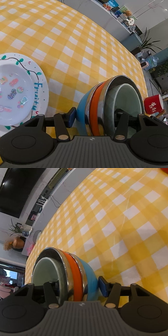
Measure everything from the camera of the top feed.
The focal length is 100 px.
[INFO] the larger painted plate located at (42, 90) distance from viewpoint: 15.1 centimetres
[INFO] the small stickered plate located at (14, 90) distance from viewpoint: 12.3 centimetres
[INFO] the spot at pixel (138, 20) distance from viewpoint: 131.6 centimetres
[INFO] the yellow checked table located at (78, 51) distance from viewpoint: 26.6 centimetres
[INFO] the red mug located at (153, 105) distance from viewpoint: 34.8 centimetres
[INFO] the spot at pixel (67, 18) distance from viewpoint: 30.5 centimetres
